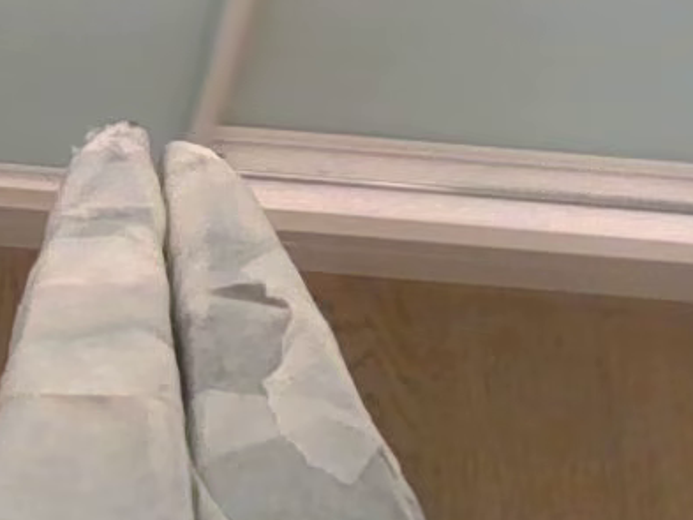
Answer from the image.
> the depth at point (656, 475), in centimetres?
From the lens, point (656, 475) is about 78.9 centimetres away.
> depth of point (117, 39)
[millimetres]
Point (117, 39) appears at a camera distance of 617 millimetres.
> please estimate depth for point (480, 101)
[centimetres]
From the viewpoint of this photo, point (480, 101) is 69.1 centimetres away.
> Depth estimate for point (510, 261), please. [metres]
Measured from the camera, point (510, 261) is 0.821 metres away.
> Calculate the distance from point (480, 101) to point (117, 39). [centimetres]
Measured in 3D, the distance from point (480, 101) to point (117, 39) is 21.3 centimetres.
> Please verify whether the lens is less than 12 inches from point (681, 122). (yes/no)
no
